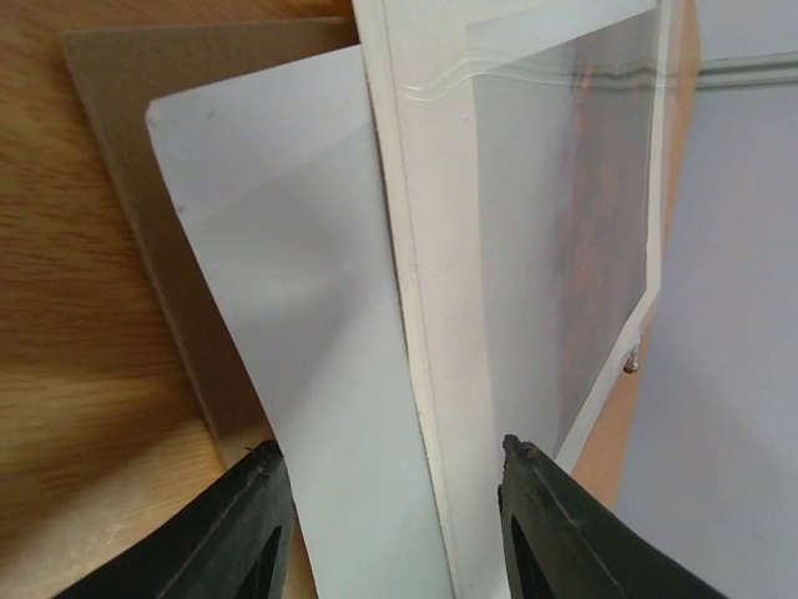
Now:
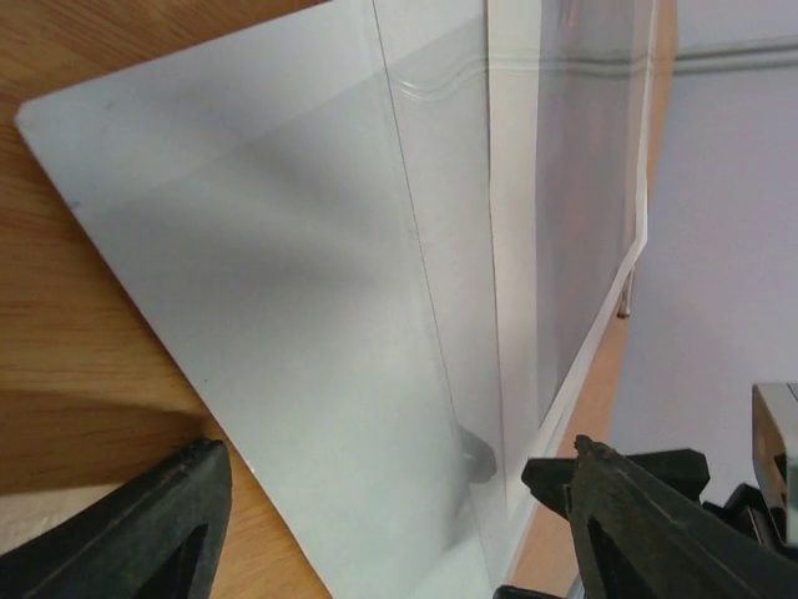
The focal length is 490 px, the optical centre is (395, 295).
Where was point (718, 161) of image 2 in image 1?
[747, 182]
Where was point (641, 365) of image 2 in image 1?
[658, 401]
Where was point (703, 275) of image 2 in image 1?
[728, 307]
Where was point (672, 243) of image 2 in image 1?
[694, 272]
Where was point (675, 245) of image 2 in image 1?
[697, 273]
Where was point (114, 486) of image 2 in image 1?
on the gripper
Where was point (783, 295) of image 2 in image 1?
out of view
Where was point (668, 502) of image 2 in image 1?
on the gripper
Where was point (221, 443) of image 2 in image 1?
on the gripper
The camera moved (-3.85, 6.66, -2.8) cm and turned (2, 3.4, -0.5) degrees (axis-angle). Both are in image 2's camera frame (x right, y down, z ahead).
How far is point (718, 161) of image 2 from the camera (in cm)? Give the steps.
In image 1: (747, 182)
Lens distortion: small
With the camera's turn undone = (747, 182) rotated by (-2, -3.4, 0.5) degrees = (703, 207)
Parallax in y = 207 - 161 = 46 px
Pixels from centre = 207 - 295 = -88 px
Depth = (focal length * move down - pixels from centre * move ahead) / parallax = (490 * 6.66 - (-88) * (-2.8)) / 46 = (3263.4 - 246.4) / 46 = 3017 / 46 = 65.6 cm
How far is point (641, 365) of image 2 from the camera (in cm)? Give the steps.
In image 1: (658, 401)
Lens distortion: small
With the camera's turn undone = (658, 401) rotated by (-2, -3.4, 0.5) degrees = (623, 418)
Parallax in y = 418 - 365 = 53 px
Pixels from centre = 418 - 295 = 123 px
Depth = (focal length * move down - pixels from centre * move ahead) / parallax = (490 * 6.66 - 123 * (-2.8)) / 53 = (3263.4 - (-344.4)) / 53 = 3607.8 / 53 = 68.1 cm
